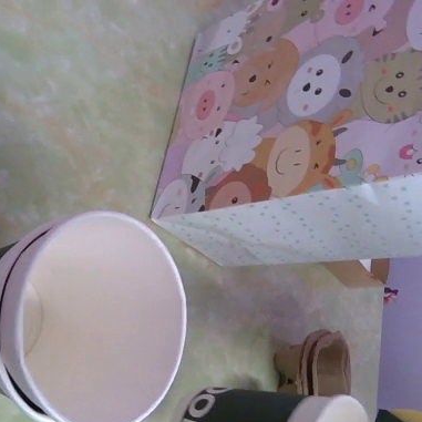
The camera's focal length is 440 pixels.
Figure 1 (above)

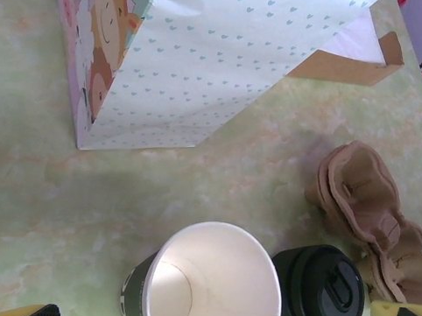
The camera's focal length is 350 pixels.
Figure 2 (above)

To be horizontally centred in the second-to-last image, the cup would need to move right.
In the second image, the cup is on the right.
